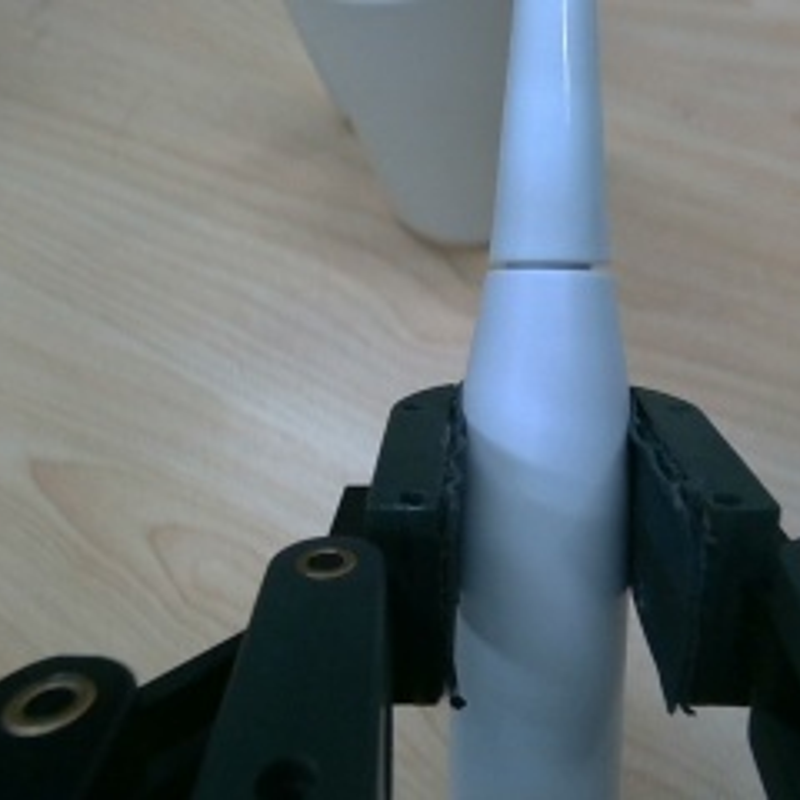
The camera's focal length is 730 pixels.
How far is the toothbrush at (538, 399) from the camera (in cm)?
9.4
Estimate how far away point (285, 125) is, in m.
0.297
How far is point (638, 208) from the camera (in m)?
0.245
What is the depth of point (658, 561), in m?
0.085
